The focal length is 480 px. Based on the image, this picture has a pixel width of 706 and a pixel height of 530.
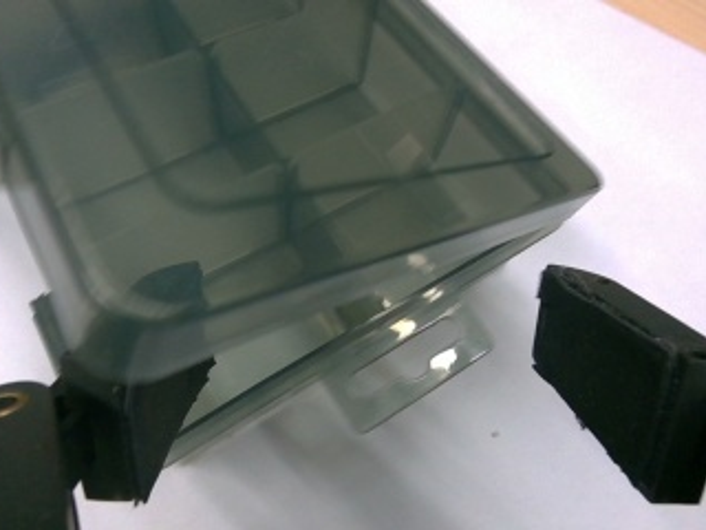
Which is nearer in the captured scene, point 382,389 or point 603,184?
point 382,389

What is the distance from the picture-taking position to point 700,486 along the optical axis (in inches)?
2.79

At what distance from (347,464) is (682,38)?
0.307 meters

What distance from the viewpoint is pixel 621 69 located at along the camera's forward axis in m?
0.228

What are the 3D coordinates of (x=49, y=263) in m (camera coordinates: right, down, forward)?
(-0.096, 0.000, 0.146)

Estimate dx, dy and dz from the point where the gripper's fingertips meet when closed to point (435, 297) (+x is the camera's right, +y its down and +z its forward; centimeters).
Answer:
(2.5, 0.4, 5.1)

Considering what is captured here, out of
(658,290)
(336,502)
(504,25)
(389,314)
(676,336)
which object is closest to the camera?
(676,336)

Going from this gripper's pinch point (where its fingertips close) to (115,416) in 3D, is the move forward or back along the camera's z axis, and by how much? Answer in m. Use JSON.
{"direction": "back", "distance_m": 0.049}

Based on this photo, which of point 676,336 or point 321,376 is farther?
point 321,376

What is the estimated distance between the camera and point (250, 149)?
0.173 metres

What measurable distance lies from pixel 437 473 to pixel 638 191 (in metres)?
0.139

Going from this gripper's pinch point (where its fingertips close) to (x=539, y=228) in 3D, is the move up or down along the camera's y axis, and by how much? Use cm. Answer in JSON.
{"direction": "up", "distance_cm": 2.0}

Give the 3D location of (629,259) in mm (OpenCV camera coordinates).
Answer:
(102, -2, 182)

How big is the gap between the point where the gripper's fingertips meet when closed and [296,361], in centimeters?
4.6

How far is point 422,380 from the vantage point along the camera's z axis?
15.2 cm

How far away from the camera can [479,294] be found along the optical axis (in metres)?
0.168

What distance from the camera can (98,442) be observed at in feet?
0.217

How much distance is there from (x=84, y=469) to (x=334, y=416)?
3.38 inches

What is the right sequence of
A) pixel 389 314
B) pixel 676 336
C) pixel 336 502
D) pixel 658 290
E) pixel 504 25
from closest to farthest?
pixel 676 336 → pixel 336 502 → pixel 389 314 → pixel 658 290 → pixel 504 25

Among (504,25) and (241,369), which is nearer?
(241,369)

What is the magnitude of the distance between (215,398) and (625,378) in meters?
0.107

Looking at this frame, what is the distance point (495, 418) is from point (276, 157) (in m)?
0.114

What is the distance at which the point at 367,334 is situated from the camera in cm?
15.1

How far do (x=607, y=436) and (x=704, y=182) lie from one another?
172mm

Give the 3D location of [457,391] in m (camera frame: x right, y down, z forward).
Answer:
(0.033, 0.040, 0.152)

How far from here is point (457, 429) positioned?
147 mm

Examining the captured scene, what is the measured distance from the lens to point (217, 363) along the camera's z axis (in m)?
0.145
